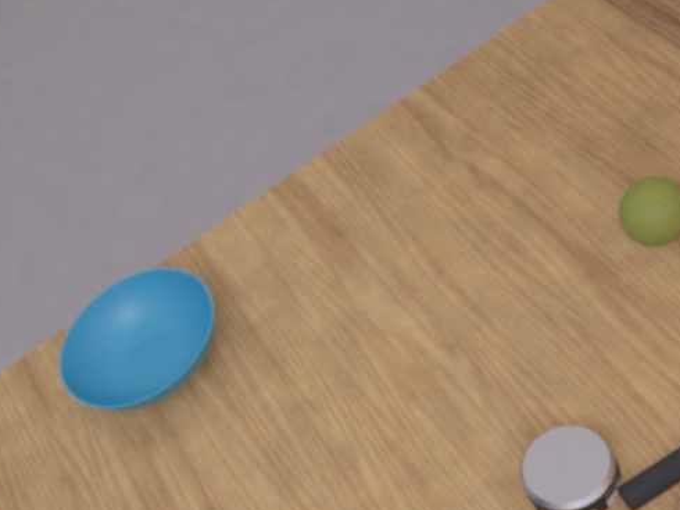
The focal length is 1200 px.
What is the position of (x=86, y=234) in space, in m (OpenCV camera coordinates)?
(-0.560, -0.045, 2.684)

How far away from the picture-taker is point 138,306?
1.372m

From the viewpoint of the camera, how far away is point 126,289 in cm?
136.9

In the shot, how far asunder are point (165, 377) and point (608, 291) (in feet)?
1.585

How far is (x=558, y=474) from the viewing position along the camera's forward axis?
1025mm

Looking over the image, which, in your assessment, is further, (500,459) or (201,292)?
(201,292)

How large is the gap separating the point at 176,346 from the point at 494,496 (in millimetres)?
429

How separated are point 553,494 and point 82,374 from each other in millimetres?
562

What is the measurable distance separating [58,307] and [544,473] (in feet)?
5.621

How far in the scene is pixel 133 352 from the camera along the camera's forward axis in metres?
1.354

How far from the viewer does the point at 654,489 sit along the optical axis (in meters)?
1.001

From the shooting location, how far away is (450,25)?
269.3 centimetres

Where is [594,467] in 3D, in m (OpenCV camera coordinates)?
(0.218, 0.182, 1.017)

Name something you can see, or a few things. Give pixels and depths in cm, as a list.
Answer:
- can (571, 474): 102.1 cm
- bowl (138, 341): 136.2 cm

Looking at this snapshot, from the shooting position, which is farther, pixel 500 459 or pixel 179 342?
pixel 179 342

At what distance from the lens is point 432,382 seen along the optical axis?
46.51 inches

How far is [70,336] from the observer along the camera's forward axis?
4.395 feet
